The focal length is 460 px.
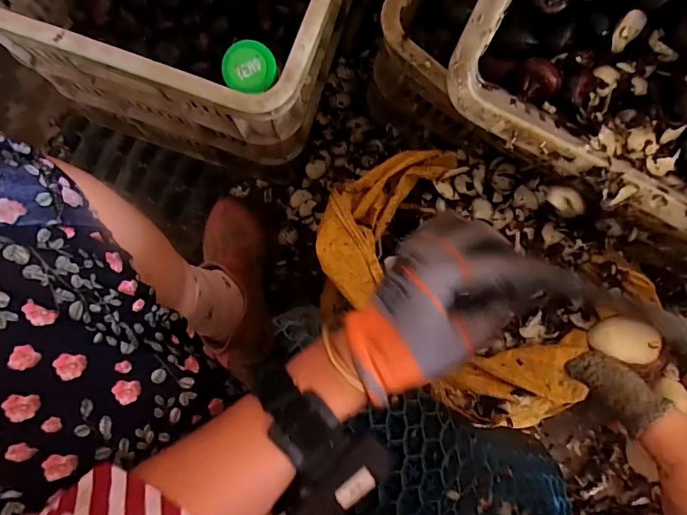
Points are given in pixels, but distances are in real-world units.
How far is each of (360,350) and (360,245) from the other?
0.226m

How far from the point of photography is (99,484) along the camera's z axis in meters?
0.227

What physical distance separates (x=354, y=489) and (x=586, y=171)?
0.944 ft

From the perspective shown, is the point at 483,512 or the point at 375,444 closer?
the point at 375,444

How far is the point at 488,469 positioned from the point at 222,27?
1.846 ft

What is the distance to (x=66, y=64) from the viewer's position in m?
0.472

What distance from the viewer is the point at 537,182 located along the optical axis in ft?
1.587

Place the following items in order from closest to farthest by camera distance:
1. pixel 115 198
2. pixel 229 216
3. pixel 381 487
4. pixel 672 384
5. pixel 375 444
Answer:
pixel 672 384, pixel 375 444, pixel 115 198, pixel 381 487, pixel 229 216

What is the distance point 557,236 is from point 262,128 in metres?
0.324

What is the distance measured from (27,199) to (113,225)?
0.280 ft

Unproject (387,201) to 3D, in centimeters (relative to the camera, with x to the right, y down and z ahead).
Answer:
(4.8, -6.1, 49.7)

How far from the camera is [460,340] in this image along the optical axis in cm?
25.9

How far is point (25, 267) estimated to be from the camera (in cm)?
22.7

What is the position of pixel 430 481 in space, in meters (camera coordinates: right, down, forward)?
(0.072, 0.185, 0.376)

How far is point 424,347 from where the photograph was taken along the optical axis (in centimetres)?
26.0

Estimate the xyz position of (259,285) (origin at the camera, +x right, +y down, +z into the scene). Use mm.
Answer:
(-112, 38, 606)

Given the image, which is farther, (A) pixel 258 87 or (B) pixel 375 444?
(A) pixel 258 87

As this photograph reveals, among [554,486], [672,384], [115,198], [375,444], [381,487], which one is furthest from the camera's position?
[554,486]

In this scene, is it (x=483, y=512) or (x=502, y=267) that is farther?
(x=483, y=512)

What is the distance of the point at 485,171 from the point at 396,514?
34.9 cm

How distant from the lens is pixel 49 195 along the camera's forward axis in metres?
0.243

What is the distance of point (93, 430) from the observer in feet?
0.793

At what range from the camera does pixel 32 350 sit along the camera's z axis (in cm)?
22.7
